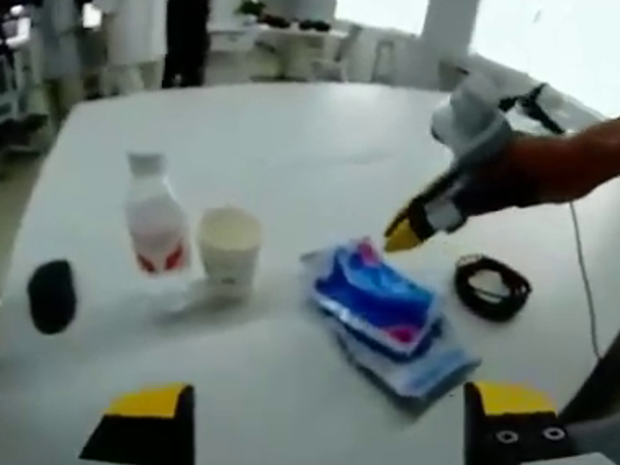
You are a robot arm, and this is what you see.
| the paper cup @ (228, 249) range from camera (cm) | 31.5 |
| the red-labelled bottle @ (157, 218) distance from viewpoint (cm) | 27.3 |
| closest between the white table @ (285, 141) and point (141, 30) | white table @ (285, 141) |
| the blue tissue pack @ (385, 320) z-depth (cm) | 34.7 |
